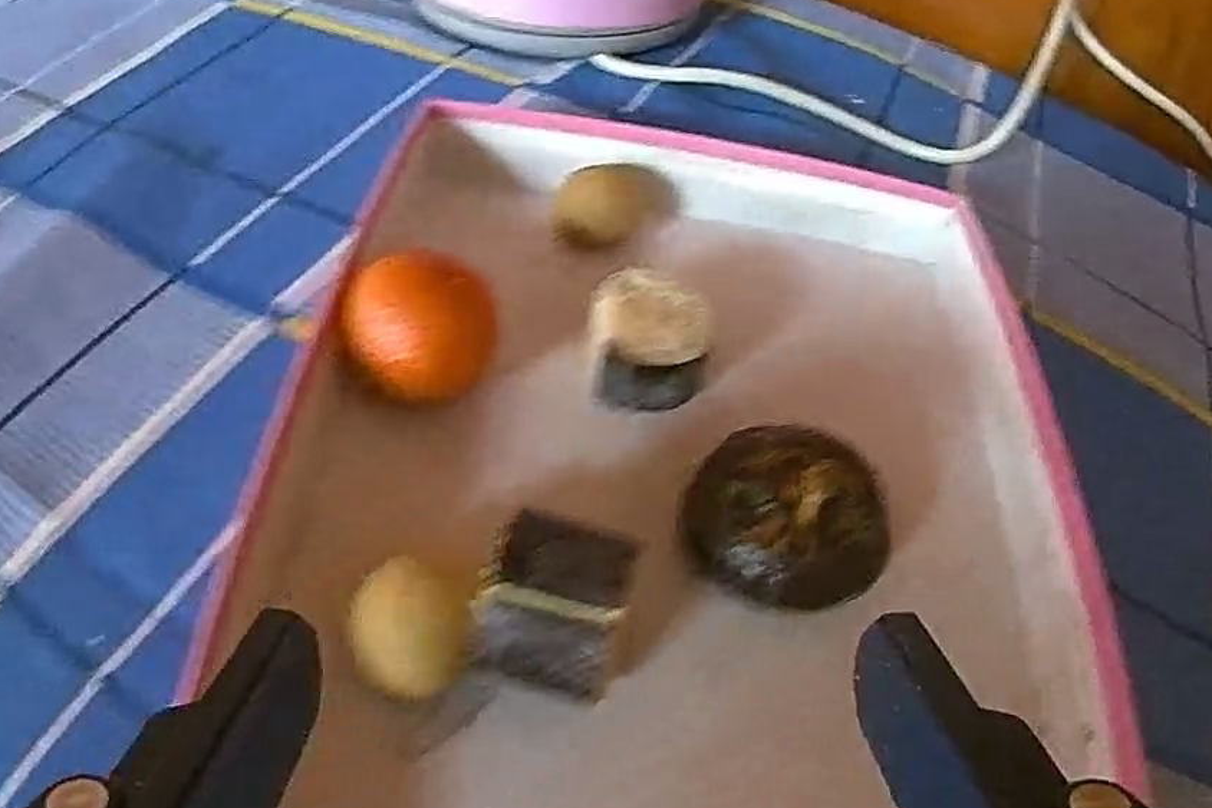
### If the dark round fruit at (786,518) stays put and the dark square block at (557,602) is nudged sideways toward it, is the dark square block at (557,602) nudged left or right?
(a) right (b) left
a

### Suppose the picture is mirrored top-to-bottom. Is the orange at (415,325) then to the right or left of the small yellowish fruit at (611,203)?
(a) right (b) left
b

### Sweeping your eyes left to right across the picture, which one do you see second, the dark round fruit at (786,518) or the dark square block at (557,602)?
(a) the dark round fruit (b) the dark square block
a

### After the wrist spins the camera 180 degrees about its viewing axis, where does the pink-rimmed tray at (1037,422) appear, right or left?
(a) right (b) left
b

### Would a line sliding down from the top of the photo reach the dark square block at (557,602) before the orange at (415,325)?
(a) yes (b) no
b

